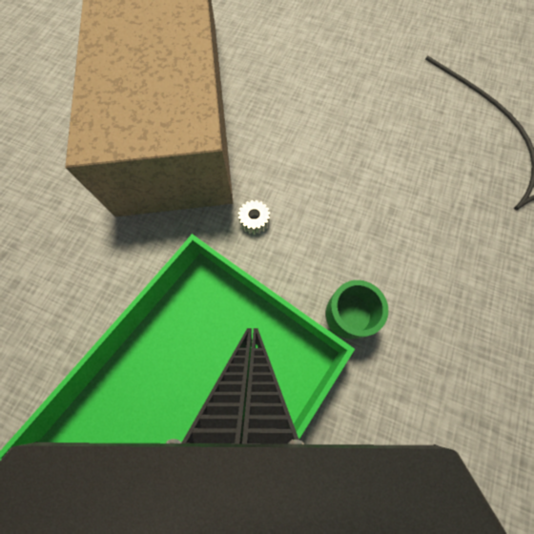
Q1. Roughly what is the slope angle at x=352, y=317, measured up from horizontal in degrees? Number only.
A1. 0

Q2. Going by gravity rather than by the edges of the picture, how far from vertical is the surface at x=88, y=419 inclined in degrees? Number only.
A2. 90

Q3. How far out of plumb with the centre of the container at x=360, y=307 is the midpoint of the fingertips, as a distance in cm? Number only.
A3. 7

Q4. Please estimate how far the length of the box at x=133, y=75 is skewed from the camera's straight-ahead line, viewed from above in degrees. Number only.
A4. 6

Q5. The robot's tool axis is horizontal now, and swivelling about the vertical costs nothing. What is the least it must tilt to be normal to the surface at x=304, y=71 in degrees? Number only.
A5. 90

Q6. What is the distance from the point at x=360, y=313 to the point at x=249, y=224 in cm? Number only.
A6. 10

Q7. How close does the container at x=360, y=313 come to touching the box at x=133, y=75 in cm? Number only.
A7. 11

